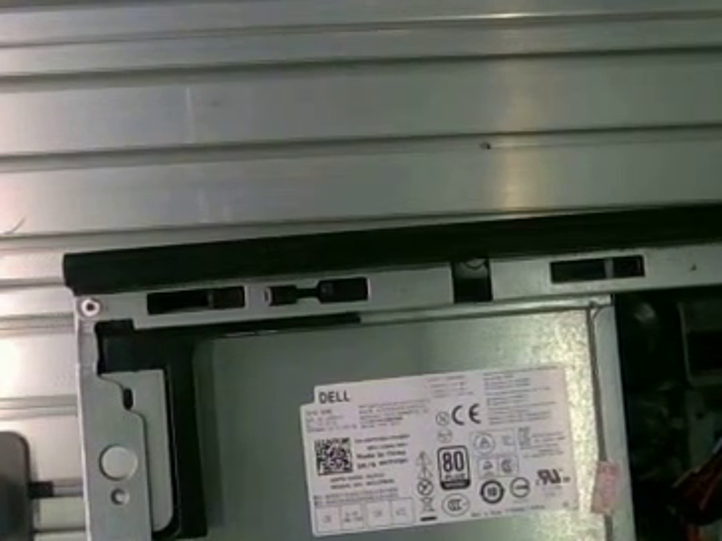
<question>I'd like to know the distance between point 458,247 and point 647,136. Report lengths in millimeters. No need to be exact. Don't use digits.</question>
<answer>Two hundred thirty-nine millimetres.</answer>
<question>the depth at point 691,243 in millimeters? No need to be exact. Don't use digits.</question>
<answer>Two hundred thirty-four millimetres.</answer>
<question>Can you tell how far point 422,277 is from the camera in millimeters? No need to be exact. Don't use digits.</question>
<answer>Two hundred twenty millimetres.</answer>
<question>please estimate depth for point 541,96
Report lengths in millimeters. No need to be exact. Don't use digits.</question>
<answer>Four hundred eighteen millimetres.</answer>
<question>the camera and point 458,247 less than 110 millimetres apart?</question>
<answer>No.</answer>
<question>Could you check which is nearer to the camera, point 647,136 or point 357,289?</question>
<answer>Point 357,289.</answer>
